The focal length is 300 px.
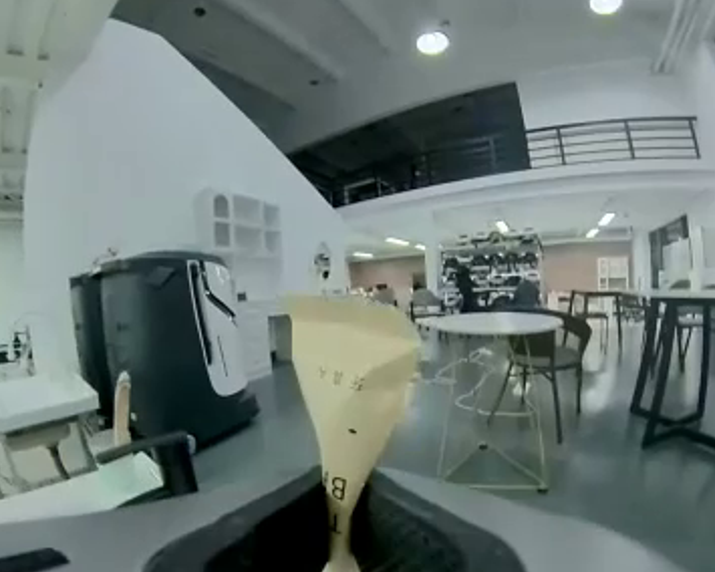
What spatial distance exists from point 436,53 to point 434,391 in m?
6.838

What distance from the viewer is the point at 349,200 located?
7972mm

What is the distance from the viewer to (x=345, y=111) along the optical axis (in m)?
7.026

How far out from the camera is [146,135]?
2339mm

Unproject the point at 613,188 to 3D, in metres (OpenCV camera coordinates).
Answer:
(4.416, -1.788, 4.342)

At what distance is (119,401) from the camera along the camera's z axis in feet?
1.451

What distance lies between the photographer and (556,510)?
0.815 m

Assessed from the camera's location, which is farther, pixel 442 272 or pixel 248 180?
pixel 442 272

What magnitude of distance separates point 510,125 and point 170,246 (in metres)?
6.638

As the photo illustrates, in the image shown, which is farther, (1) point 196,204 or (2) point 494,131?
(2) point 494,131

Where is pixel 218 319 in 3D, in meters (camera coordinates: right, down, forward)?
(-0.787, 0.179, 1.615)

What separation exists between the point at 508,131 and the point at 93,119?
665.2 cm

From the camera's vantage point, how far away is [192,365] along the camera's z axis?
1425mm

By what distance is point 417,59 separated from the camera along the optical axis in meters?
5.898

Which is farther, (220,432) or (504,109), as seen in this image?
(504,109)

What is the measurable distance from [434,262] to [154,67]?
5520 mm

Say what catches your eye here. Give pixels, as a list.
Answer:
- wrapped toothbrush (345, 391)

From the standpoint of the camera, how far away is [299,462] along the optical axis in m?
1.318
